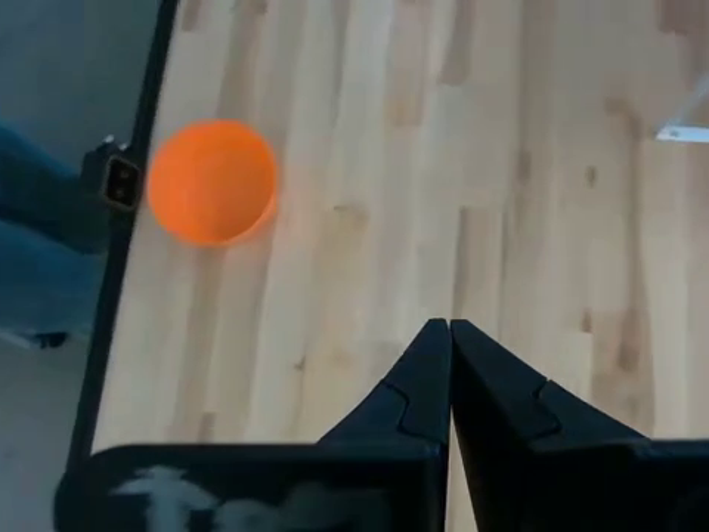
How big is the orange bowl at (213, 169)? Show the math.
True size: about 11.2 cm
Opposite edges: (146, 182), (275, 182)
Apparent size = 275 - 146 = 129 px
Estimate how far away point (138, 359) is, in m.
0.448
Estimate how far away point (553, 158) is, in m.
0.477
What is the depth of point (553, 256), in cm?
46.0
